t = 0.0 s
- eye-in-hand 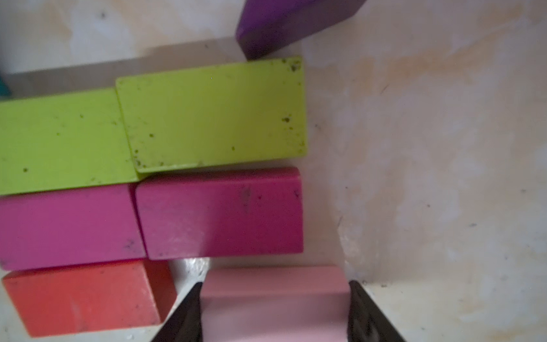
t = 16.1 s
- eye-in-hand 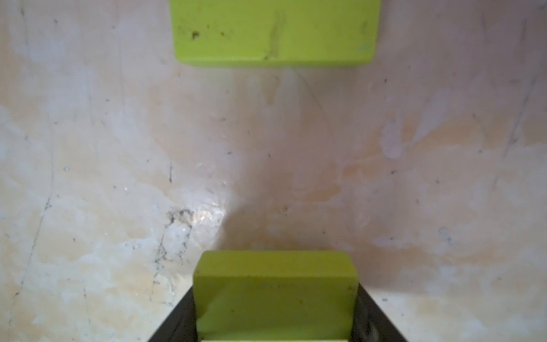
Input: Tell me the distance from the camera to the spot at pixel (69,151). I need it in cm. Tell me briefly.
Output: Maybe 9 cm.
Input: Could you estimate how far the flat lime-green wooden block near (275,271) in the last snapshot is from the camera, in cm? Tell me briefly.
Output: 8 cm from the camera.
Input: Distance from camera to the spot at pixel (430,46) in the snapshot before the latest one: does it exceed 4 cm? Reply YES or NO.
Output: YES
